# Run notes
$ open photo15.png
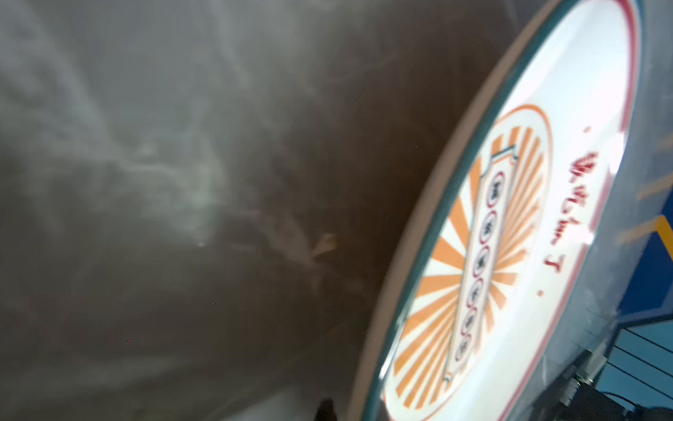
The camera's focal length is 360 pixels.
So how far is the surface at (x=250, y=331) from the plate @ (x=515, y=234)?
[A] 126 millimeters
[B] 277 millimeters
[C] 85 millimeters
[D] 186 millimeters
[A] 126 millimeters
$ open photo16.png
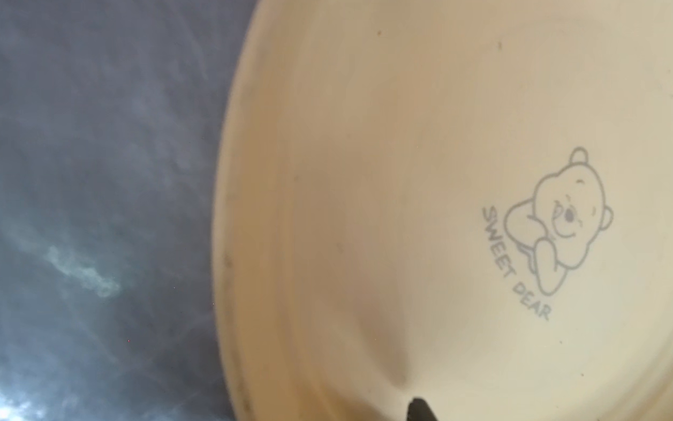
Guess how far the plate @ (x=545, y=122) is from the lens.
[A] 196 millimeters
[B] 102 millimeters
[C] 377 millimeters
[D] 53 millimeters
[B] 102 millimeters
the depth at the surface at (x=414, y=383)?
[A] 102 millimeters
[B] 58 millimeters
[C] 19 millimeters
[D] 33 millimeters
[A] 102 millimeters
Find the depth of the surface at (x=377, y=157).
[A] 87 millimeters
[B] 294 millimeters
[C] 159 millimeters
[A] 87 millimeters
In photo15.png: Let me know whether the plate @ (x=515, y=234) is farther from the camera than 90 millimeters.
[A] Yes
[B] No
[A] Yes
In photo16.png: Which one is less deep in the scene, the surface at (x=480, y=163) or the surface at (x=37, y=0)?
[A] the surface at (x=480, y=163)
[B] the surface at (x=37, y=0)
[B] the surface at (x=37, y=0)
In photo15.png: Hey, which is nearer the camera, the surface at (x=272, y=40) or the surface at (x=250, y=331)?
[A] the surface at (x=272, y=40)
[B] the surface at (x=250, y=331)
[A] the surface at (x=272, y=40)
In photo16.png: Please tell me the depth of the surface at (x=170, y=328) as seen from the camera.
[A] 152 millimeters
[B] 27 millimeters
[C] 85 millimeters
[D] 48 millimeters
[C] 85 millimeters
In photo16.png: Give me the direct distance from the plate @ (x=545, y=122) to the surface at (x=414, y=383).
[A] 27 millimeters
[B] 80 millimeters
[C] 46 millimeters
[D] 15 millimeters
[B] 80 millimeters
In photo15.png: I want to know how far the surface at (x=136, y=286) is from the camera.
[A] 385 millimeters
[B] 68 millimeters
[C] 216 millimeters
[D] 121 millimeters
[B] 68 millimeters
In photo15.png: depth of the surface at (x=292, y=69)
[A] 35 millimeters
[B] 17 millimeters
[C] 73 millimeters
[C] 73 millimeters
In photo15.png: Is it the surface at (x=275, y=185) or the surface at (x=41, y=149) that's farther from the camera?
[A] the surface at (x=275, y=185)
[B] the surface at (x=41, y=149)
[A] the surface at (x=275, y=185)
